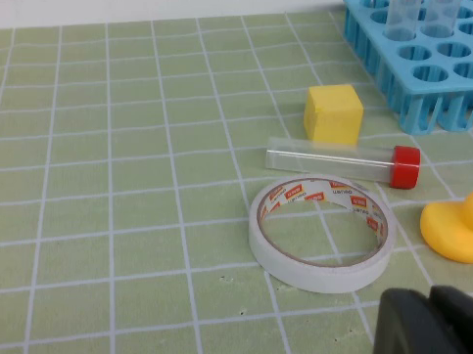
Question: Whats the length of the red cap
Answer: 0.030m end to end.

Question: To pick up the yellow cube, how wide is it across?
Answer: Just about 0.047m.

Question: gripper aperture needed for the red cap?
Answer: Somewhere near 0.017m.

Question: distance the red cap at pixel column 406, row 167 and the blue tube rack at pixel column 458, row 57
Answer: roughly 0.138m

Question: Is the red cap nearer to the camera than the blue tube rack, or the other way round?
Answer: The red cap is nearer the lens.

